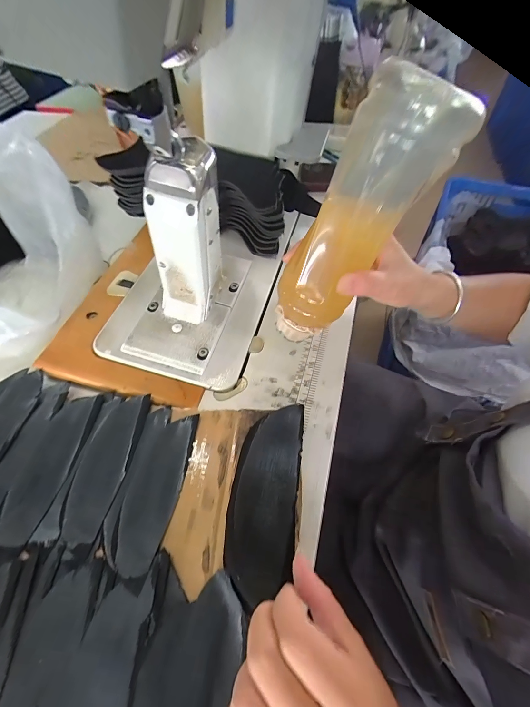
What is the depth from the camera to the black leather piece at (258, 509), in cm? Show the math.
Edge pixels: (268, 413), (252, 611)
Real size across the view ≈ 16.1 cm
Apparent size = sqrt((268 - 252)^2 + (611 - 413)^2) = 199 px
Focal length ≈ 300 px
Depth = focal length * real size / apparent size = 300 * 16.1 / 199 = 24.3 cm
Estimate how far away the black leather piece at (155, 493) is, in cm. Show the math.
Edge pixels: (190, 415), (122, 578)
Real size across the view ≈ 16.6 cm
Apparent size = sqrt((190 - 122)^2 + (578 - 415)^2) = 177 px
Depth = focal length * real size / apparent size = 300 * 16.6 / 177 = 28.1 cm
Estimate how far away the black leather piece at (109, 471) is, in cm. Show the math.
Edge pixels: (130, 398), (70, 547)
Real size across the view ≈ 15.6 cm
Apparent size = sqrt((130 - 70)^2 + (547 - 398)^2) = 161 px
Depth = focal length * real size / apparent size = 300 * 15.6 / 161 = 29.1 cm
